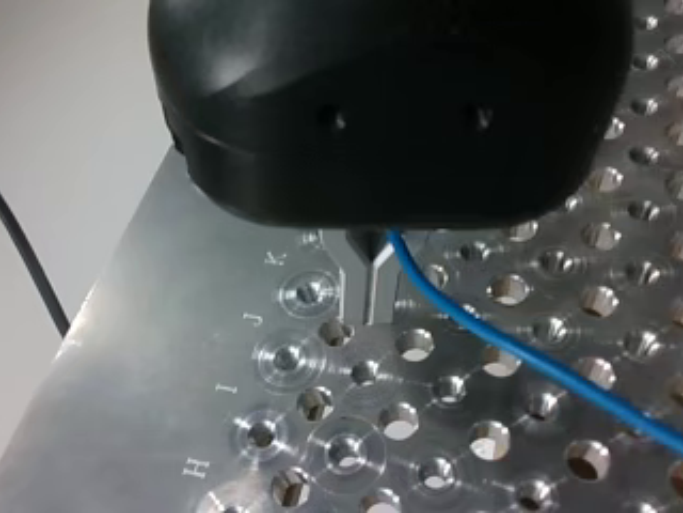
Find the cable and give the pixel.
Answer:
[553, 375]

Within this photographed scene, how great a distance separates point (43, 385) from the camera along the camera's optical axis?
0.17 m

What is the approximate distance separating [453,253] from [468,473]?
5.8 centimetres

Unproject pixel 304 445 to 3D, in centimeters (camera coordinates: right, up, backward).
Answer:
(-0.9, -4.4, -14.8)

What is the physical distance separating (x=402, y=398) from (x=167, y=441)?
5.7 centimetres

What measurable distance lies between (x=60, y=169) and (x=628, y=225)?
0.21 meters

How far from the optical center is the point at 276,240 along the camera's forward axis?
0.603 ft

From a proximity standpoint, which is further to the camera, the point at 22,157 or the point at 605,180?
the point at 22,157

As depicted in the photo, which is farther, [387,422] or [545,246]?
[545,246]

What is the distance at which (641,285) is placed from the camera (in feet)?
0.53

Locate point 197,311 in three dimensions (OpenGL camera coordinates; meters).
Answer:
(-0.039, -0.015, -0.173)

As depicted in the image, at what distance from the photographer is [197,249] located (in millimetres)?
186

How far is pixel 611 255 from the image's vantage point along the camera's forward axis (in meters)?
0.17

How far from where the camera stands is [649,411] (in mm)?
144

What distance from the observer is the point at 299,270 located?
17.6 centimetres

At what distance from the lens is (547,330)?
157mm

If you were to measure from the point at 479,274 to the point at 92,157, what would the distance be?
6.84 inches

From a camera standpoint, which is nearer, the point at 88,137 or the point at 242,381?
the point at 242,381
